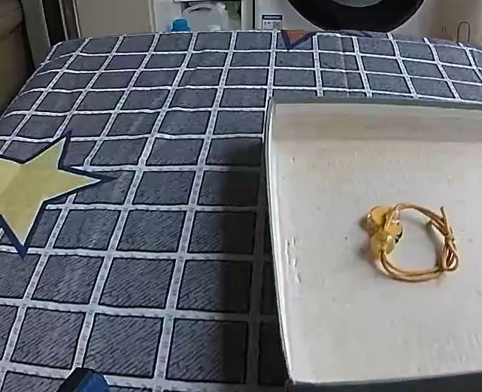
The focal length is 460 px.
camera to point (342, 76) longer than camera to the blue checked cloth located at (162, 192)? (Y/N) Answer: Y
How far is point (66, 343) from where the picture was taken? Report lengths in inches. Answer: 8.5 in
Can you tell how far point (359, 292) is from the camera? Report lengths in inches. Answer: 9.0 in
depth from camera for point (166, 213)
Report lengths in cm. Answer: 28.5 cm
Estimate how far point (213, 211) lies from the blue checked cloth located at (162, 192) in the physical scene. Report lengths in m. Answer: 0.041 m
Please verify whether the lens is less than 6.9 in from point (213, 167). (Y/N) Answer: N
